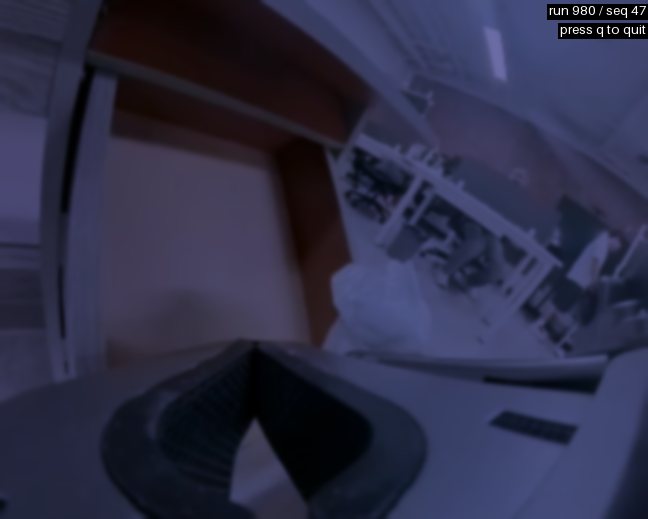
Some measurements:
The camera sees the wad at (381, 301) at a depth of 114 mm.
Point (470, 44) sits 2835 mm from the camera.
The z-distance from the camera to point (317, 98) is 177 mm.
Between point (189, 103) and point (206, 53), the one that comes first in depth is point (206, 53).
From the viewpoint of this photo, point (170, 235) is 143 mm away.
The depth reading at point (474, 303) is 2537 mm.
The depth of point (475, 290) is 2628 mm.
